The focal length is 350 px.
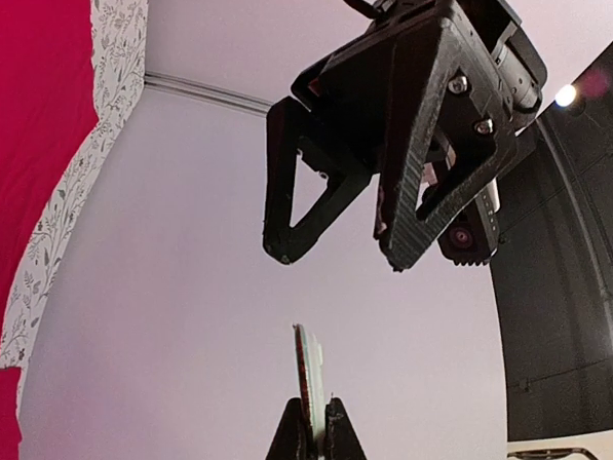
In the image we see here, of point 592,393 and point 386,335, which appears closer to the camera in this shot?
point 386,335

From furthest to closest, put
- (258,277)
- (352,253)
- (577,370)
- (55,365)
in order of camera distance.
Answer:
(577,370), (352,253), (258,277), (55,365)

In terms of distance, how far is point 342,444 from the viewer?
0.068 metres

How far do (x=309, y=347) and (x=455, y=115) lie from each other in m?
0.096

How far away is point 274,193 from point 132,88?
649mm

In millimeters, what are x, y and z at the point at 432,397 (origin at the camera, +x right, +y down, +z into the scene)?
(258, 344, 630)

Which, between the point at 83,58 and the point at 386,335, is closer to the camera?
the point at 83,58

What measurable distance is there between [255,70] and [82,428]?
77.0 centimetres

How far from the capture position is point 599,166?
1904mm

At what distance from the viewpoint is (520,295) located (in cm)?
247.1

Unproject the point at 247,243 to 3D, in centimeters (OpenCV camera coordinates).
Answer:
(-10.9, 2.6, 64.9)

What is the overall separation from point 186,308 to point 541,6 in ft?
2.930

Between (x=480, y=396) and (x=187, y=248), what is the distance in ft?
2.305

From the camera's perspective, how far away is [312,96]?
0.175 m

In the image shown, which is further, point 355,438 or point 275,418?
point 275,418

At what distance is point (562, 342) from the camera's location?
1991mm

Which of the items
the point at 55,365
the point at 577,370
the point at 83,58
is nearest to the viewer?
the point at 83,58

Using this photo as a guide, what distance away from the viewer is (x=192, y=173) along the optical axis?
674 mm

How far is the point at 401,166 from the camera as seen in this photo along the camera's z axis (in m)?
0.098

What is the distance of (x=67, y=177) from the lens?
0.445m

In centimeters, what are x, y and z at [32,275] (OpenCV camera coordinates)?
(-38.2, 6.3, 38.2)

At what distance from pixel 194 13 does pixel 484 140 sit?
2.299 ft

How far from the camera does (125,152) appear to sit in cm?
63.7
